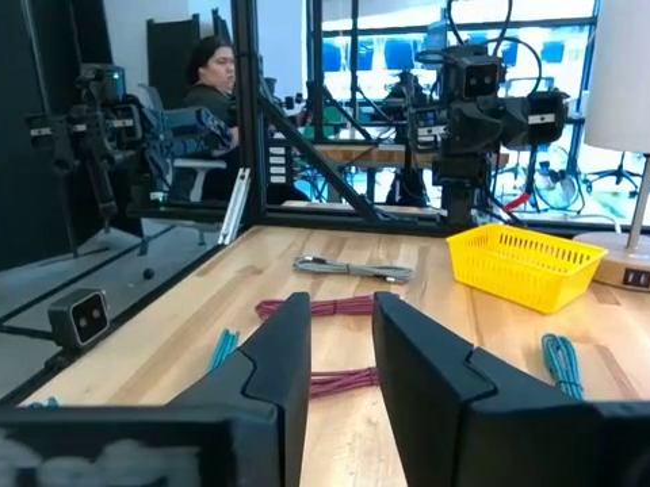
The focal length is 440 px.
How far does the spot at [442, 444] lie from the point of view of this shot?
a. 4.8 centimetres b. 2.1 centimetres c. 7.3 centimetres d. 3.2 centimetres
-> c. 7.3 centimetres
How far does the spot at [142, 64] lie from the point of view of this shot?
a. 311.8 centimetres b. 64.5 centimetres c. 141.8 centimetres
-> a. 311.8 centimetres
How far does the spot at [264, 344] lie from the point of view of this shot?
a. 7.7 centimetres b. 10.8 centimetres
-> a. 7.7 centimetres
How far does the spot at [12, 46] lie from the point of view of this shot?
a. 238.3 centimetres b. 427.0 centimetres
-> a. 238.3 centimetres
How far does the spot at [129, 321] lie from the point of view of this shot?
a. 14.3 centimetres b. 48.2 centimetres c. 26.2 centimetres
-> b. 48.2 centimetres
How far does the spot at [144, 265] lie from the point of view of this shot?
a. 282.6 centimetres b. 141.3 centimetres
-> a. 282.6 centimetres
